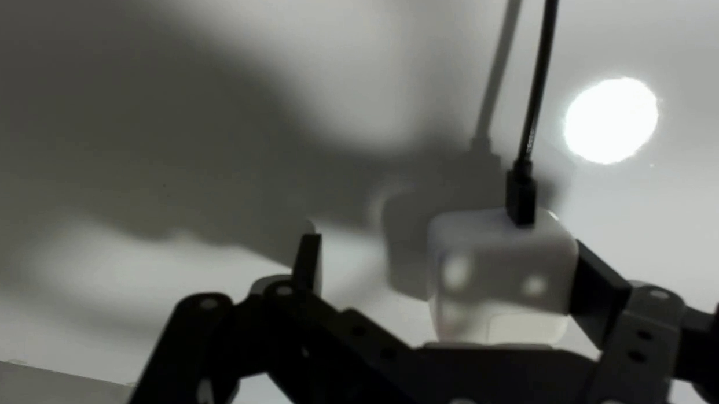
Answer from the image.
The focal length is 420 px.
Depth reading at the spot at (100, 321)? Round it.
=> 7 inches.
If you measured from the camera, would the spot at (328, 245) or the spot at (571, 67) be closer?
=> The spot at (571, 67).
How far is the spot at (707, 64) away from the spot at (100, 321)? Round it.
=> 10 inches.
Give the depth of the spot at (451, 18) relative to the camera. Round it.
=> 5 inches.
I'd like the distance from the camera to the spot at (667, 213). Round it.
=> 6 inches.
What's the camera's distance to the spot at (134, 217)? Round it.
=> 6 inches.
